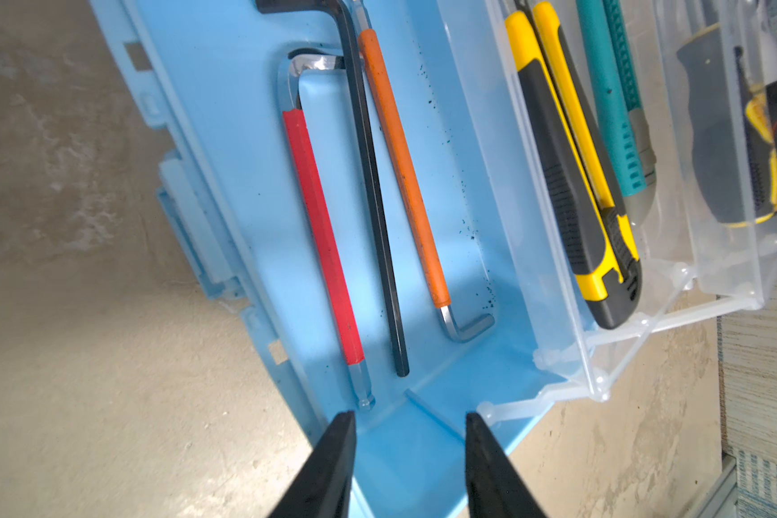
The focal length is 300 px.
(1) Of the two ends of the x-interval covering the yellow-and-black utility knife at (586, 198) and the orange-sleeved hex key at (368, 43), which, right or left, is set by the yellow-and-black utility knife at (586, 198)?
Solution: right
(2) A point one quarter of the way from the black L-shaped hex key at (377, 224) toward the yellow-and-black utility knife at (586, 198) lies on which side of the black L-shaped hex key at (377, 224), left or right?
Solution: right
